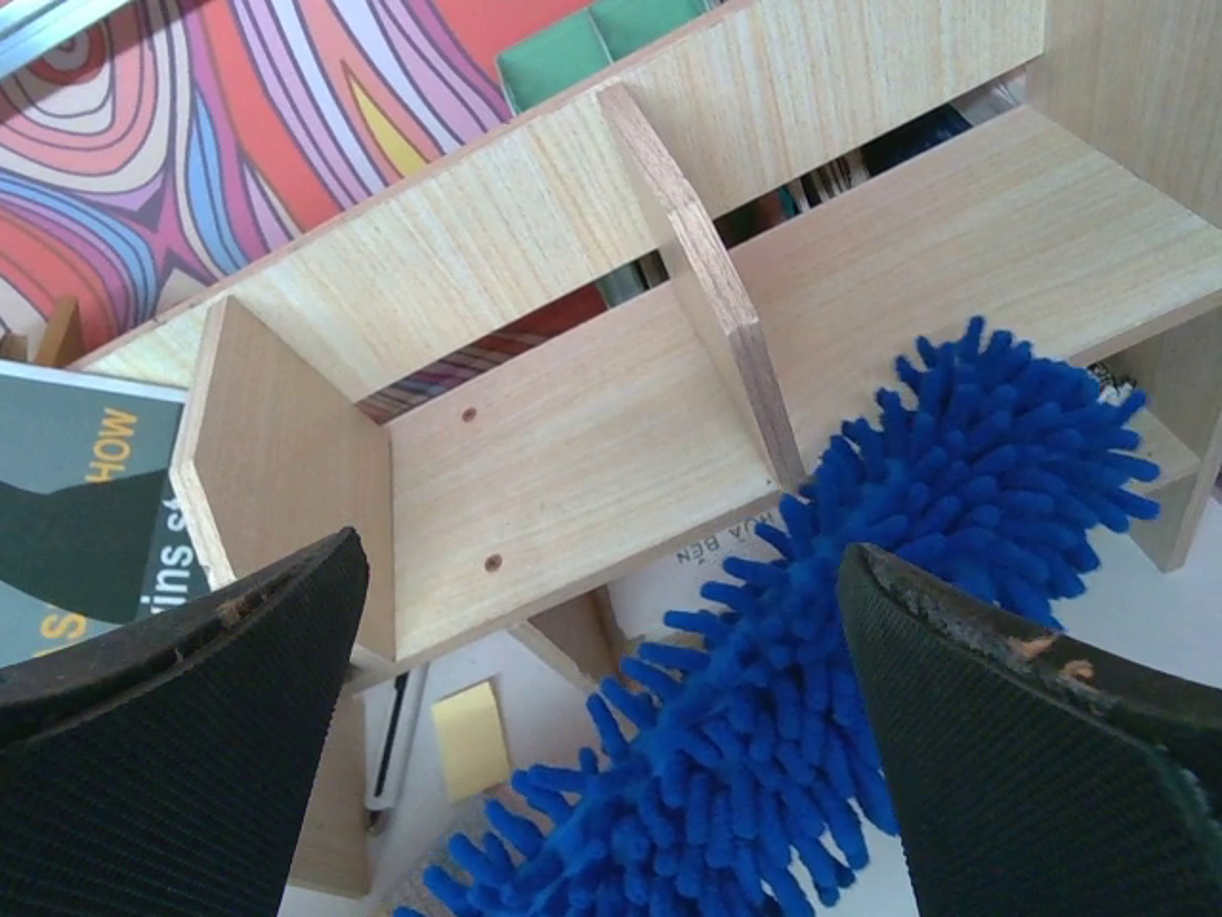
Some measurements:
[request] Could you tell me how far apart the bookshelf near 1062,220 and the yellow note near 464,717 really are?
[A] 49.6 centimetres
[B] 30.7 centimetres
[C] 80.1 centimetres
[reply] [A] 49.6 centimetres
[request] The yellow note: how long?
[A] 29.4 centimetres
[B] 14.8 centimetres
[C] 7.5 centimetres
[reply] [C] 7.5 centimetres
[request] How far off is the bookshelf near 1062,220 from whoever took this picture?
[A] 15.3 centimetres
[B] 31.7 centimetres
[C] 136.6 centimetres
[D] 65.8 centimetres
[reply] [B] 31.7 centimetres
